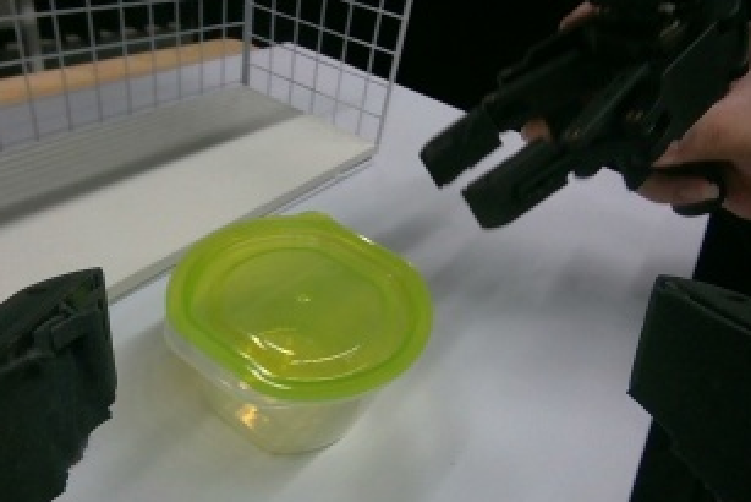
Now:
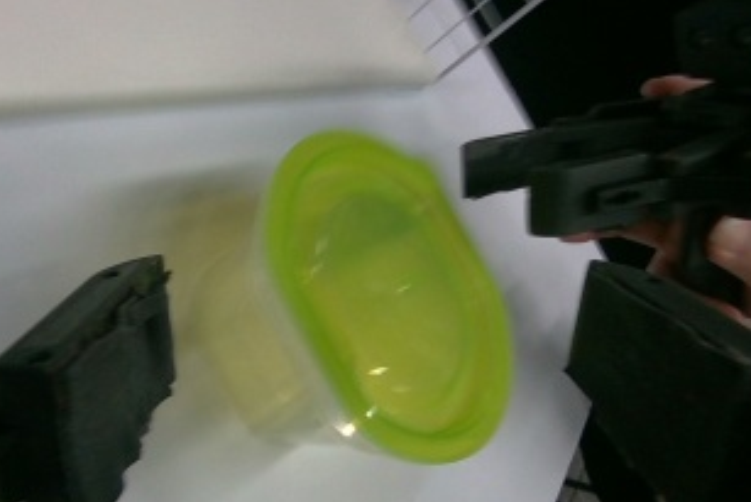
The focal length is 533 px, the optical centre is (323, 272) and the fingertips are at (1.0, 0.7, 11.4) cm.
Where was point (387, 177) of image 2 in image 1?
[277, 236]
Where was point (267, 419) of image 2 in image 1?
[286, 443]
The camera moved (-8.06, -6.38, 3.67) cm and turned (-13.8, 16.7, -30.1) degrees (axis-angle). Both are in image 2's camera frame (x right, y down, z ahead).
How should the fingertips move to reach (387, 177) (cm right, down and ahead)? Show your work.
Same point in image 1: (277, 236)
Lens distortion: small
With the camera's turn undone = (277, 236) rotated by (13.8, -16.7, 30.1) degrees = (176, 36)
Parallax in x = 176 - 387 = -211 px
Pixels from centre = 176 - 323 = -147 px
Depth = (focal length * move right - pixels from centre * move ahead) / parallax = (533 * (-8.06) - (-147) * 3.67) / (-211) = (-4295.98 - (-539.49)) / (-211) = -3756.49 / (-211) = 17.8 cm
Right of the camera = (x - centre x) * depth / focal length = (387 - 323) * 17.8 / 533 = 2.1 cm
Down from the camera = (y - centre y) * depth / focal length = (177 - 272) * 17.8 / 533 = -3.2 cm
Offset = (right, down, depth) - fingertips = (2.1, -3.2, 17.8) - (1.0, 0.7, 11.4) = (1.1, -3.9, 6.4) cm
Between the fingers? no
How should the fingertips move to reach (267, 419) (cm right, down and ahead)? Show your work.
Same point in image 1: (286, 443)
Lens distortion: small
With the camera's turn undone = (286, 443) rotated by (13.8, -16.7, 30.1) degrees = (80, 238)
Parallax in x = 80 - 267 = -187 px
Pixels from centre = 80 - 323 = -243 px
Depth = (focal length * move right - pixels from centre * move ahead) / parallax = (533 * (-8.06) - (-243) * 3.67) / (-187) = (-4295.98 - (-891.81)) / (-187) = -3404.17 / (-187) = 18.2 cm
Right of the camera = (x - centre x) * depth / focal length = (267 - 323) * 18.2 / 533 = -1.9 cm
Down from the camera = (y - centre y) * depth / focal length = (419 - 272) * 18.2 / 533 = 5.0 cm
Offset = (right, down, depth) - fingertips = (-1.9, 5.0, 18.2) - (1.0, 0.7, 11.4) = (-2.9, 4.3, 6.8) cm
Between the fingers? no
